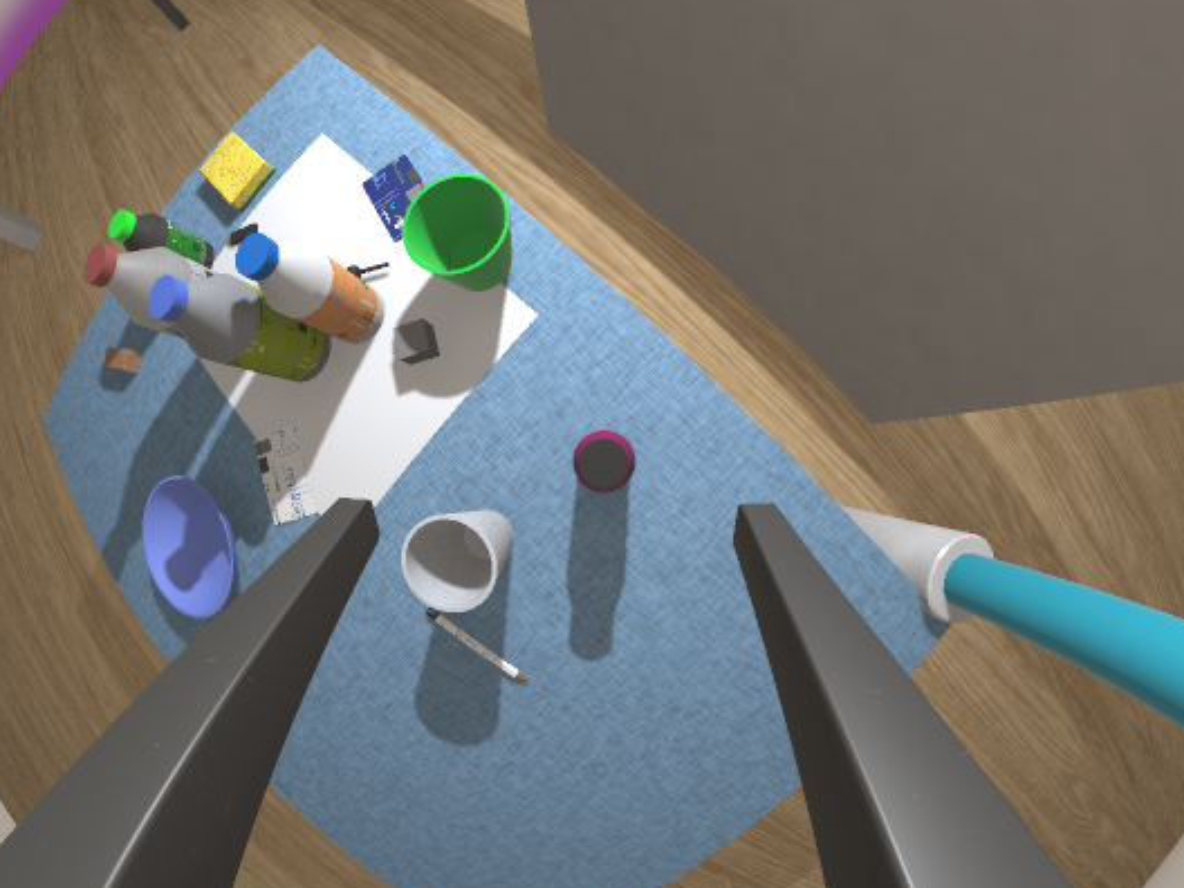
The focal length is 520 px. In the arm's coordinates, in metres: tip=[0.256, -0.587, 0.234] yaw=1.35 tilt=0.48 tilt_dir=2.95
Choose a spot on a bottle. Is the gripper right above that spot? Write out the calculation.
Bottle: at (604, 460)
Where the gripper would land: (590, 473)
Gap right in the image: about 0.008 m
Gap up in the image: about 0.008 m
Image right, in the arm's axes = (cos(yaw), sin(yaw)) = (cos(1.35), sin(1.35)) = (0.219, 0.976)
Image up, in the arm's axes = (-sin(yaw), cos(yaw)) = (-0.976, 0.219)
Move = gap right * image right + gap up * image up = 0.008 * (0.219, 0.976) + 0.008 * (-0.976, 0.219) = (-0.006, 0.010) m
Goal = tip + move = (0.256, -0.587) + (-0.006, 0.010) = (0.250, -0.577) m
Length of the move = sqrt((-0.006)^2 + 0.010^2) = 0.012 m
Lined up (within 0.02 m)? 0.012 < 0.02, so yes
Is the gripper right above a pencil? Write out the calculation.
Pencil: at (474, 644)
Where the gripper would land: (590, 473)
Gap right in the image: about -0.105 m
Gap up in the image: about -0.157 m
Image right, in the arm's axes = (cos(yaw), sin(yaw)) = (cos(1.35), sin(1.35)) = (0.219, 0.976)
Image up, in the arm's axes = (-sin(yaw), cos(yaw)) = (-0.976, 0.219)
Move = gap right * image right + gap up * image up = -0.105 * (0.219, 0.976) + (-0.157) * (-0.976, 0.219) = (0.130, -0.137) m
Goal = tip + move = (0.256, -0.587) + (0.130, -0.137) = (0.386, -0.724) m
Length of the move = sqrt(0.130^2 + (-0.137)^2) = 0.189 m
Lined up (within 0.02 m)? 0.189 >= 0.02, so no
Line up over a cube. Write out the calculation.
Cube: at (415, 341)
Where the gripper would land: (590, 473)
Gap right in the image: about -0.149 m
Gap up in the image: about 0.101 m
Image right, in the arm's axes = (cos(yaw), sin(yaw)) = (cos(1.35), sin(1.35)) = (0.219, 0.976)
Image up, in the arm's axes = (-sin(yaw), cos(yaw)) = (-0.976, 0.219)
Move = gap right * image right + gap up * image up = -0.149 * (0.219, 0.976) + 0.101 * (-0.976, 0.219) = (-0.131, -0.123) m
Goal = tip + move = (0.256, -0.587) + (-0.131, -0.123) = (0.125, -0.710) m
Length of the move = sqrt((-0.131)^2 + (-0.123)^2) = 0.180 m
Lined up before moving (within 0.02 m)? 0.180 >= 0.02, so no
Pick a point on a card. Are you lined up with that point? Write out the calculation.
Card: at (285, 476)
Where the gripper would land: (590, 473)
Gap right in the image: about -0.295 m
Gap up in the image: about -0.018 m
Image right, in the arm's axes = (cos(yaw), sin(yaw)) = (cos(1.35), sin(1.35)) = (0.219, 0.976)
Image up, in the arm's axes = (-sin(yaw), cos(yaw)) = (-0.976, 0.219)
Move = gap right * image right + gap up * image up = -0.295 * (0.219, 0.976) + (-0.018) * (-0.976, 0.219) = (-0.047, -0.292) m
Goal = tip + move = (0.256, -0.587) + (-0.047, -0.292) = (0.209, -0.879) m
Length of the move = sqrt((-0.047)^2 + (-0.292)^2) = 0.296 m
Lined up (within 0.02 m)? 0.296 >= 0.02, so no
